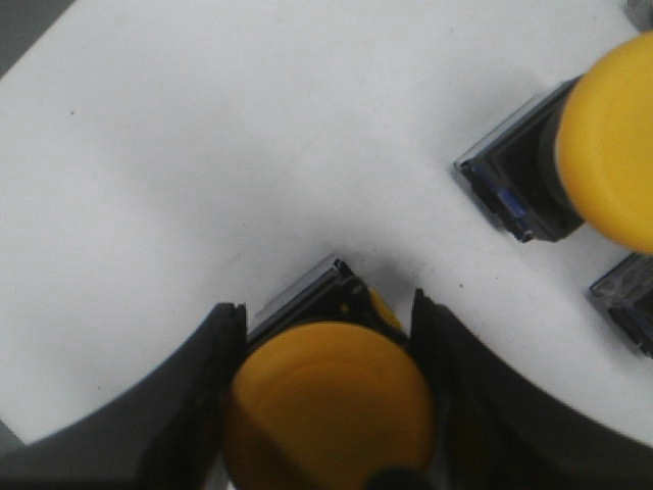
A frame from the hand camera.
Q: Say the depth of the point at x=605, y=400.
A: It's 6.5 in away.
Q: Checking: how far is the point at x=176, y=23 from my camera right now?
A: 6.4 in or so.
Q: Estimate depth: the point at x=454, y=174.
A: Approximately 6.4 in.
Q: Distance from the point at x=483, y=278 to the point at x=176, y=23?
A: It's about 5.0 in.
Q: Please tell me the depth of the point at x=532, y=155 as seen from the camera.
A: It's 4.8 in away.
